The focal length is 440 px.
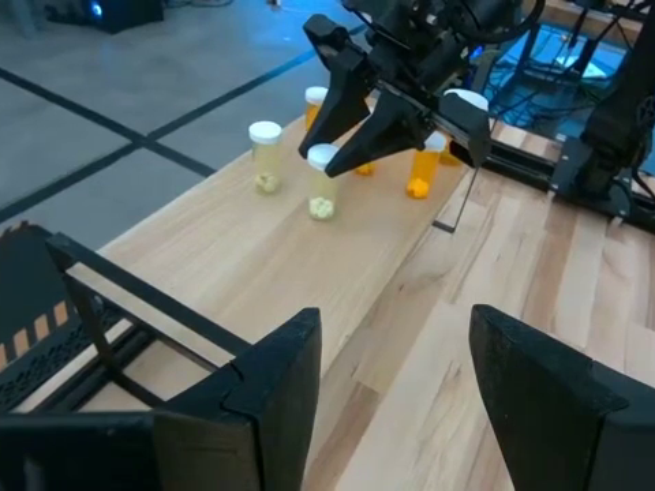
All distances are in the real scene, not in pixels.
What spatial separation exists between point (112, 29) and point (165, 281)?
3452 millimetres

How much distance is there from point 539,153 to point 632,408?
85.0cm

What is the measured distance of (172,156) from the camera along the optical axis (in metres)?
2.166

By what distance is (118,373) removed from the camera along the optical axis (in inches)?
16.55

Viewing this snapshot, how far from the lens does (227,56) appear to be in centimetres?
303.0

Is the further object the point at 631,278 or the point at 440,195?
the point at 631,278

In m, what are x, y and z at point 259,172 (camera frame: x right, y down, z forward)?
(-0.060, -0.065, 0.400)

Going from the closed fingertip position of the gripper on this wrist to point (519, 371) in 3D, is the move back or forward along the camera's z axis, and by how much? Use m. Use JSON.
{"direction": "back", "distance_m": 0.031}

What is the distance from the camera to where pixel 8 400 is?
676mm

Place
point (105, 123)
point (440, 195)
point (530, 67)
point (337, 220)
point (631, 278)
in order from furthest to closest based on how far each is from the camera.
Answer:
1. point (530, 67)
2. point (105, 123)
3. point (631, 278)
4. point (440, 195)
5. point (337, 220)

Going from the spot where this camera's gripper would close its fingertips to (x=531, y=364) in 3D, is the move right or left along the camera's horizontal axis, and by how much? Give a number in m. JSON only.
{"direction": "right", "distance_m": 0.018}

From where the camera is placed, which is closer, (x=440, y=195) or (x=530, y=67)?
(x=440, y=195)

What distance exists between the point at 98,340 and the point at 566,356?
39.2cm

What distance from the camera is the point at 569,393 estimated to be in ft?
0.204

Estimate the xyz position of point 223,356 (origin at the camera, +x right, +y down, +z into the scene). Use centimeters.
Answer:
(-6.5, 7.0, 28.1)

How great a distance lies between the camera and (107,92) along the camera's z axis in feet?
8.360

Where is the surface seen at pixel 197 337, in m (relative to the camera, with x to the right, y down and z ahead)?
(-0.083, 0.059, 0.290)

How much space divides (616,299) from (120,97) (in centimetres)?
263.6

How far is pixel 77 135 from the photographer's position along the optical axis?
2.219m

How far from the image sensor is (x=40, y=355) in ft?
2.408

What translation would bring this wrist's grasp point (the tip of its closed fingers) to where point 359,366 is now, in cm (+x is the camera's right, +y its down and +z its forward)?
(1.7, 10.5, 34.5)

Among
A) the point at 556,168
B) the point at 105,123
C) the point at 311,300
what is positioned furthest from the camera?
the point at 105,123

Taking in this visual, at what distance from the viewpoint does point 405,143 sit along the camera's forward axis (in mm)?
348

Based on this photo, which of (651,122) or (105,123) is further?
(105,123)

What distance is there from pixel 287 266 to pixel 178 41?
3.286m

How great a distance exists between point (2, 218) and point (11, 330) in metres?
0.591

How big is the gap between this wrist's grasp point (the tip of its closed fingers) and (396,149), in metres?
0.261
